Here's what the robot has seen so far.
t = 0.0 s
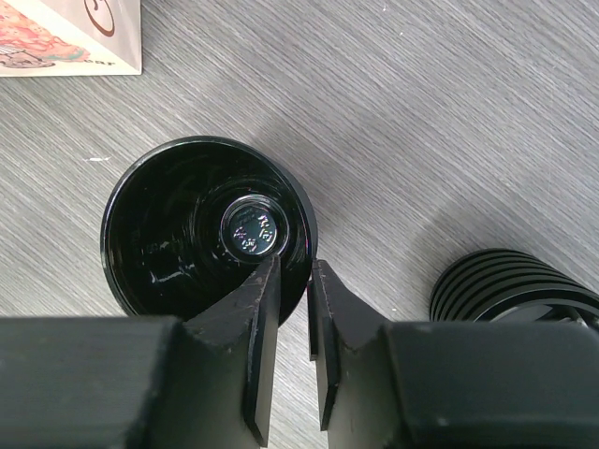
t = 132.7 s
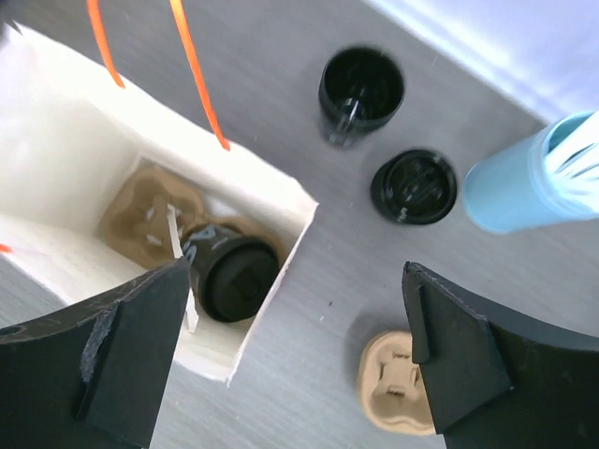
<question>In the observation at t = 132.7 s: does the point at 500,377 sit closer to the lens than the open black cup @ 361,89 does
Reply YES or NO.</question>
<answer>YES</answer>
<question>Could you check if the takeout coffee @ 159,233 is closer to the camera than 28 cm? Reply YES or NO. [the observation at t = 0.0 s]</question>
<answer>YES</answer>
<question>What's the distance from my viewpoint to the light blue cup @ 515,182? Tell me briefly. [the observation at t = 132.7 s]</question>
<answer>39.5 cm, roughly.</answer>
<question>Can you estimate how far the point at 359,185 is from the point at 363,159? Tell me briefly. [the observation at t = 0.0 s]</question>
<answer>Approximately 1.9 cm.</answer>
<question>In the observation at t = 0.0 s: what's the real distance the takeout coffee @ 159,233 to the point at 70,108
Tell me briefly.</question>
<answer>About 17.3 cm.</answer>
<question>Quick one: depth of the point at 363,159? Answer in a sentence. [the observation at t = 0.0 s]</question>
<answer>Its depth is about 26.7 cm.</answer>
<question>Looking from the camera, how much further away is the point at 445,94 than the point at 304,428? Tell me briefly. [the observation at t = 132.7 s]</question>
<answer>6.9 cm farther.</answer>
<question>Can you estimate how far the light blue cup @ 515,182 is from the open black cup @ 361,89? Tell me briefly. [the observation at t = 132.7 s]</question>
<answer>About 20.5 cm, straight-line.</answer>
